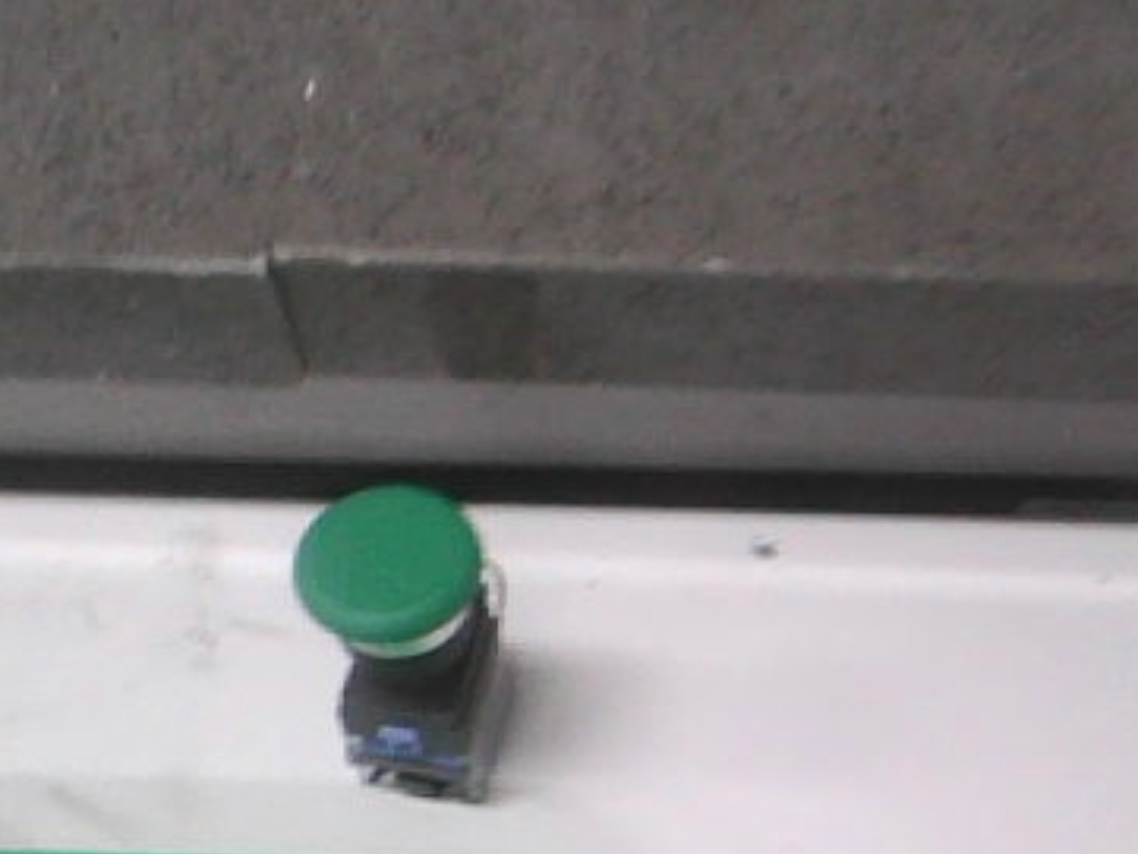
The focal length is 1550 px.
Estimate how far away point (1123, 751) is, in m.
0.368
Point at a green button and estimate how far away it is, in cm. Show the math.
Pixel: (389, 559)
Edges: (303, 603), (474, 529)
Apparent size = √((474 − 303)² + (603 − 529)²) = 186 px
Physical size ≈ 3.7 cm
Distance from the camera = focal length × physical size ÷ apparent size = 1550 × 3.7 ÷ 186 = 30.8 cm
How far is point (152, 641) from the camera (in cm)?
38.8
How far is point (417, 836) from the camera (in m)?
0.354
